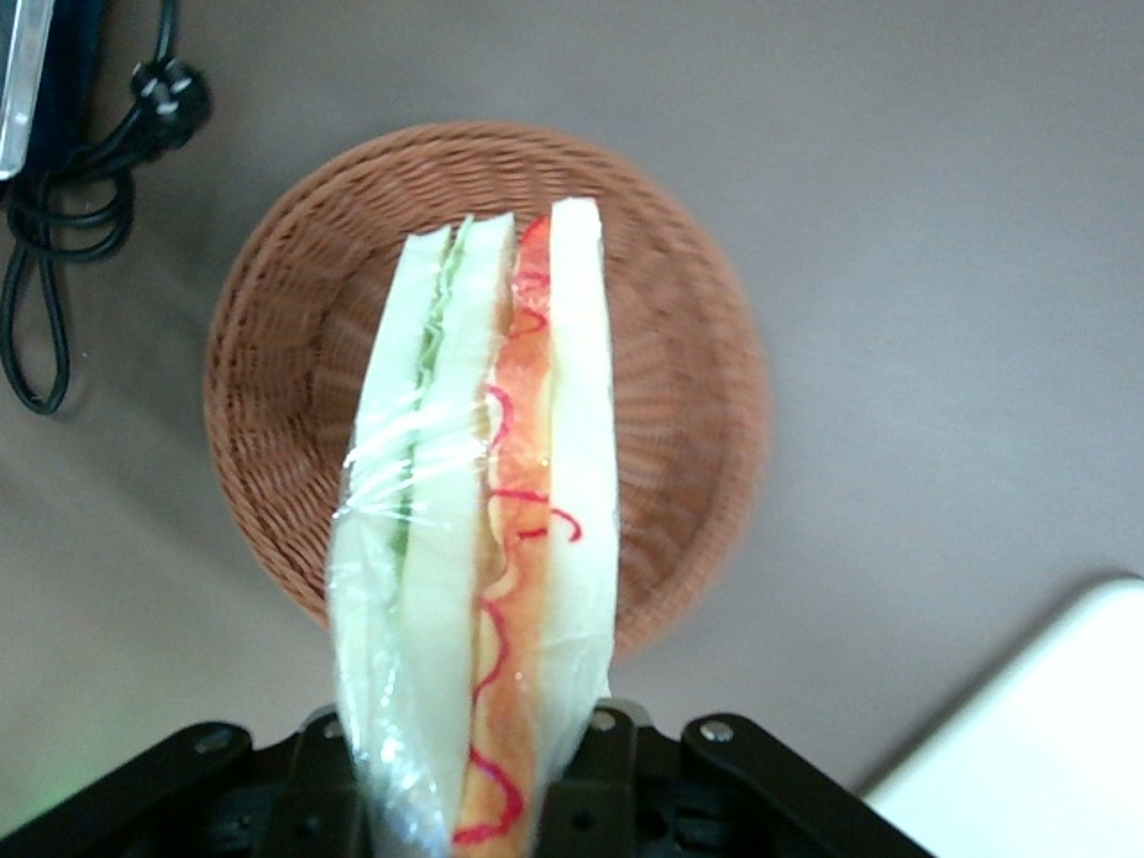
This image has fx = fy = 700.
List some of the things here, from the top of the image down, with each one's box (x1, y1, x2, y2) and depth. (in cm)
1. black power cable: [0, 0, 211, 415]; 37.2 cm
2. brown wicker basket: [206, 122, 770, 656]; 38.4 cm
3. white rectangular object: [867, 577, 1144, 858]; 41.4 cm

